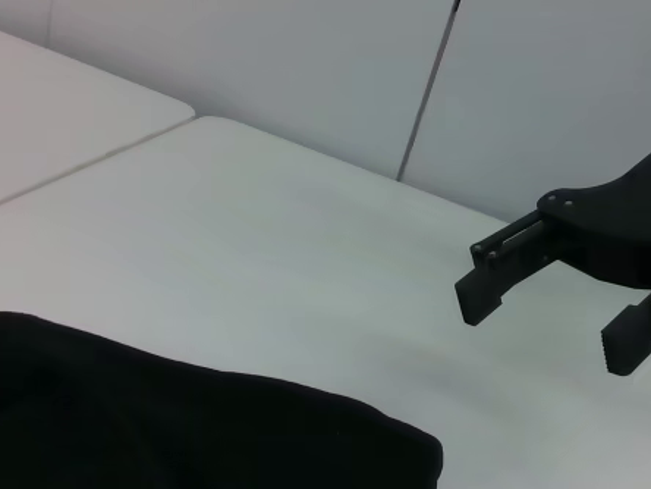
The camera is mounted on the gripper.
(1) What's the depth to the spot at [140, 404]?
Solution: 42 cm
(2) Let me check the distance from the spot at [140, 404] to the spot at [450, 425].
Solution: 18 cm
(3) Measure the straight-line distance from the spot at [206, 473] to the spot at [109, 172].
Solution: 35 cm
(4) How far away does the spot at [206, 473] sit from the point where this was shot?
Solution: 40 cm
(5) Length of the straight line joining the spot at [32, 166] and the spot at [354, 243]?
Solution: 24 cm
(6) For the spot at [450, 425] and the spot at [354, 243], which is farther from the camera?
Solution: the spot at [354, 243]
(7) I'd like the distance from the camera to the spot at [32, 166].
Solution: 66 cm
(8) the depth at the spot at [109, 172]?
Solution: 68 cm
